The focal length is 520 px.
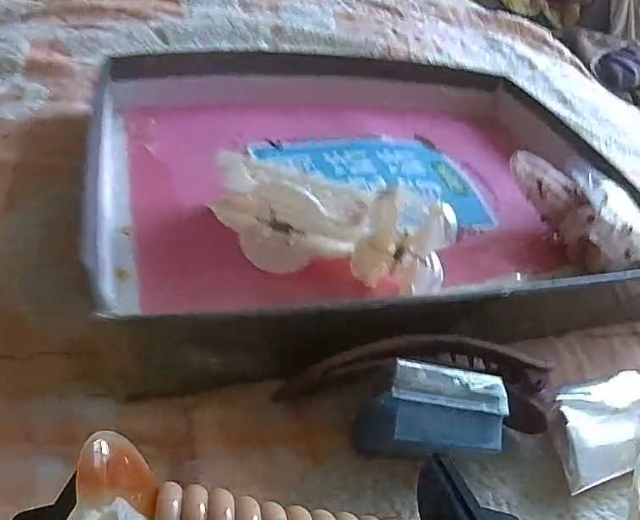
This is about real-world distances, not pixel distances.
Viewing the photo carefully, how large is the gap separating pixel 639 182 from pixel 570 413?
31.5cm

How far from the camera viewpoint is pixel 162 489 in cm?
8.9

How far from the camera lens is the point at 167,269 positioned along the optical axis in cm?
20.8

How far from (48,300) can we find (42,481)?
0.08 m

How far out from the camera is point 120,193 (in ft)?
0.79

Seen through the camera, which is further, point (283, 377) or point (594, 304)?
point (594, 304)

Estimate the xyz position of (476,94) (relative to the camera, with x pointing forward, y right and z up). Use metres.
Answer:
(0.391, 0.125, 0.133)

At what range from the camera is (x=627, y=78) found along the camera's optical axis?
1.31m

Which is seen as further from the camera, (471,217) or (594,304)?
(471,217)

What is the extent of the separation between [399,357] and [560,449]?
0.256 feet

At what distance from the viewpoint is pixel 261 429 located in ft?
0.53

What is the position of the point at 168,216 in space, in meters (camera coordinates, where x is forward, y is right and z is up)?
(0.234, -0.069, 0.021)

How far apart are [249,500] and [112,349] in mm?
70

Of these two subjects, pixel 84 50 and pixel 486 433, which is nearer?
pixel 486 433

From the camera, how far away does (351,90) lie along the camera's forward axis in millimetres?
357

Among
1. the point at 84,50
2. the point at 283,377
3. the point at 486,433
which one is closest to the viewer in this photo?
the point at 486,433

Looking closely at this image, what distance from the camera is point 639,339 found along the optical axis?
0.24 meters

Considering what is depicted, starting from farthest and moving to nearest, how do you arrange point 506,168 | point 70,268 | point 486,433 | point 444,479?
point 506,168 → point 70,268 → point 486,433 → point 444,479

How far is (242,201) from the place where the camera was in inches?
8.21

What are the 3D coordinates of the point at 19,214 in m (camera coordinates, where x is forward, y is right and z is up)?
(0.217, -0.139, 0.026)

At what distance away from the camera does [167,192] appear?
0.25m

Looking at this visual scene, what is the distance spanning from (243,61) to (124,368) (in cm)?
24.1

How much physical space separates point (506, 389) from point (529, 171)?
141 mm
